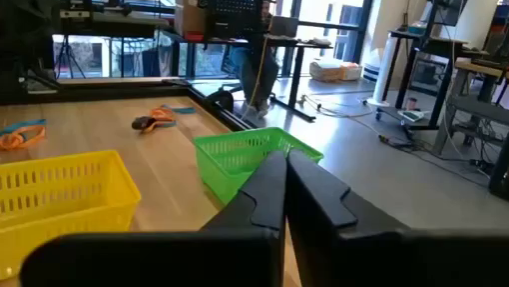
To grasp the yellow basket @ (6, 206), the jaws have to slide left.
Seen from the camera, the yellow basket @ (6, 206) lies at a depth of 32.8 centimeters.
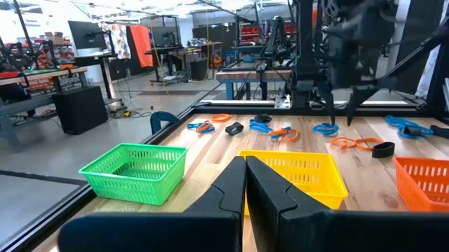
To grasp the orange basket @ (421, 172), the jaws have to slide right.
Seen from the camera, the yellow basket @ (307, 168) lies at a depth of 37.8 centimeters.
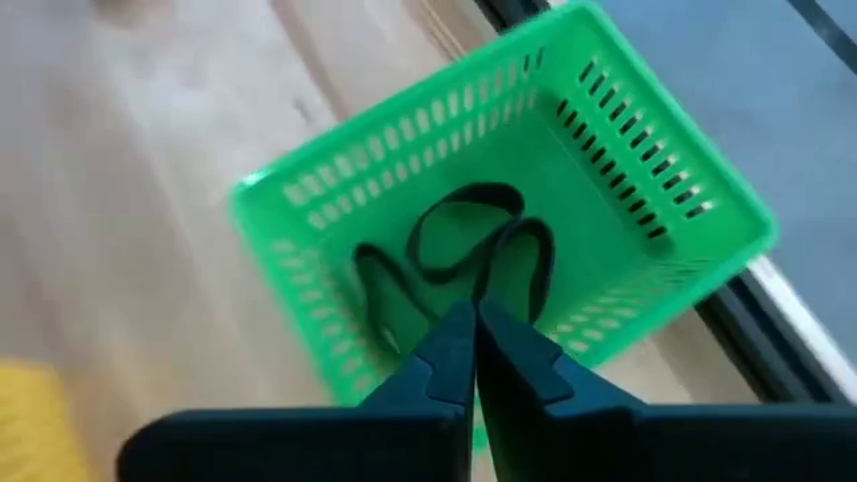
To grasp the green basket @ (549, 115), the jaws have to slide right.
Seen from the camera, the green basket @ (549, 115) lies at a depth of 20.6 centimeters.
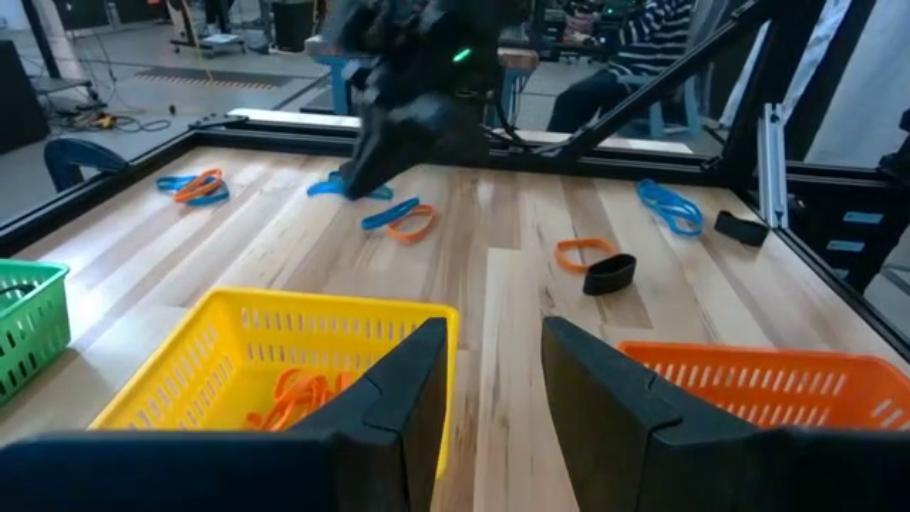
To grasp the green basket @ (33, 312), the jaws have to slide left.
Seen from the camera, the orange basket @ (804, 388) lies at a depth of 26.3 centimeters.
